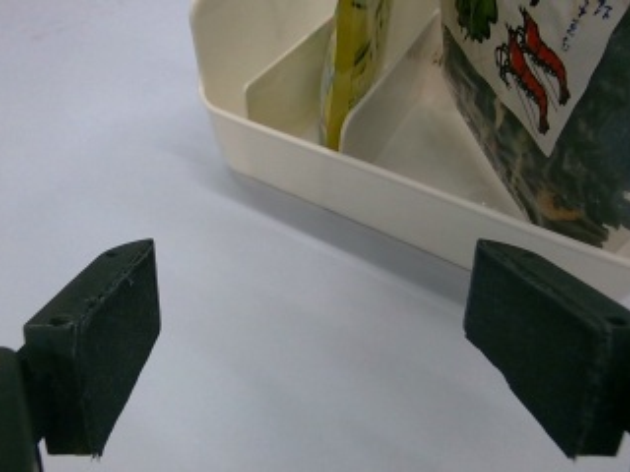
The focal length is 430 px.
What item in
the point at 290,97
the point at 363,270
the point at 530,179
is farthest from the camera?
the point at 290,97

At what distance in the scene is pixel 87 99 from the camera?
303mm

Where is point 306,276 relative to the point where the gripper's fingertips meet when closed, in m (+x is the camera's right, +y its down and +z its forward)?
(-0.003, 0.011, 0.098)

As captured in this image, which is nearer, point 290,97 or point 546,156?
point 546,156

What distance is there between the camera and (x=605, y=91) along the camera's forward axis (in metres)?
0.138

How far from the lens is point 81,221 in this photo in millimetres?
228

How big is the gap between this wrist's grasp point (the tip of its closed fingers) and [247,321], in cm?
9.2

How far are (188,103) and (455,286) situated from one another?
219 mm

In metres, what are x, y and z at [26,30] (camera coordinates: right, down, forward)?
(-0.267, -0.191, 0.370)

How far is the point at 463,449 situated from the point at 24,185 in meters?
0.270

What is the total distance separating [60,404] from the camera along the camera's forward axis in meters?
0.063

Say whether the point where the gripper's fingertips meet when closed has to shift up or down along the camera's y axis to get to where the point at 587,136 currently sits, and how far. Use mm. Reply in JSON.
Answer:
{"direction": "up", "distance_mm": 42}

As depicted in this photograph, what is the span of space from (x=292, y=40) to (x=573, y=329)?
0.863 feet

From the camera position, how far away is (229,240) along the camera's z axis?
223mm

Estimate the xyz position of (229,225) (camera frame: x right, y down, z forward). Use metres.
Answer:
(-0.047, -0.006, 0.230)

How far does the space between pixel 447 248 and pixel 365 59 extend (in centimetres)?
9.5

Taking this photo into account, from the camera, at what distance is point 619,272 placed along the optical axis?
0.164 meters

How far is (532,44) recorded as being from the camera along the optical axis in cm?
16.0

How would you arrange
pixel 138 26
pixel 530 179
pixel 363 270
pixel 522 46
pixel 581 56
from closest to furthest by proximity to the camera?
pixel 581 56 < pixel 522 46 < pixel 530 179 < pixel 363 270 < pixel 138 26

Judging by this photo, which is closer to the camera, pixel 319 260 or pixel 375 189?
pixel 375 189

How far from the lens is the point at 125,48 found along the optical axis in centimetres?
35.1

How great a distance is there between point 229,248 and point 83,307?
0.508 ft

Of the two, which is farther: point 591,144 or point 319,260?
point 319,260

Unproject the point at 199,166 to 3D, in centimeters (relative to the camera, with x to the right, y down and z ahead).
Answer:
(-7.2, -4.3, 26.0)

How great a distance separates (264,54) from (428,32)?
0.098 metres

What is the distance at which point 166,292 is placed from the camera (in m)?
0.202

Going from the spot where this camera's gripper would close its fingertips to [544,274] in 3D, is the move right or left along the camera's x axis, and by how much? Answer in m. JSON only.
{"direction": "right", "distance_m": 0.044}
